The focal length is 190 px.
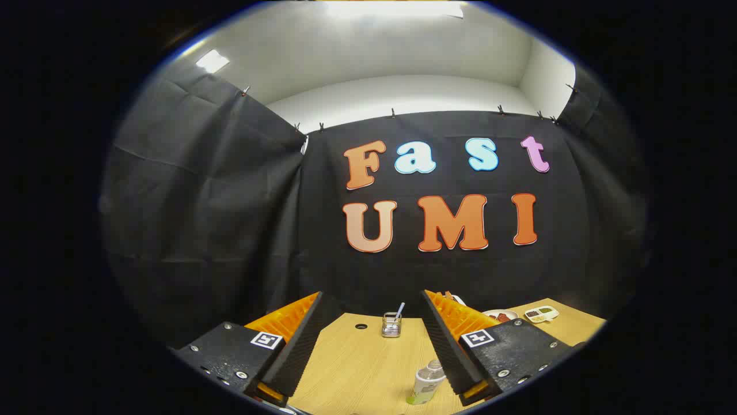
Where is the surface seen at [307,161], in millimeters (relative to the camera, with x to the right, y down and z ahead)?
(-447, -412, 1157)

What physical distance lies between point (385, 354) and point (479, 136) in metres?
1.303

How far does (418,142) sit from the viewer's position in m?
1.006

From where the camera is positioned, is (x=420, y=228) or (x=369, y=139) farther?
(x=369, y=139)

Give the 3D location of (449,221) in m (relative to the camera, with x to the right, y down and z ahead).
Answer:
(0.350, 0.032, 0.833)

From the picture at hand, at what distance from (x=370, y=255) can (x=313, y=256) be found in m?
0.319

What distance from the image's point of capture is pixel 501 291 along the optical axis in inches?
26.98

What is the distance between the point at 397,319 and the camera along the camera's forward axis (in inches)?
23.93

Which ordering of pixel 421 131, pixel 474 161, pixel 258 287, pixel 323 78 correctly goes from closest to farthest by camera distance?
pixel 258 287, pixel 474 161, pixel 421 131, pixel 323 78

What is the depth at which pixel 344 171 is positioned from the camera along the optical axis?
1.085 metres

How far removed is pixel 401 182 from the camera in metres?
0.961

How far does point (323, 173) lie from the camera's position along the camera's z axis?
109.9 cm

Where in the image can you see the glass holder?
(391, 324)

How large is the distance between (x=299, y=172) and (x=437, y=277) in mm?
1063

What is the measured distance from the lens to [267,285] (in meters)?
0.755

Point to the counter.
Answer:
(351, 369)

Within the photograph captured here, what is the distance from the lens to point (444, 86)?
155.7 cm

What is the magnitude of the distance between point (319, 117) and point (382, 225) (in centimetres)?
165.5

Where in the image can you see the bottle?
(427, 383)

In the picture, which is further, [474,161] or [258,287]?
[474,161]
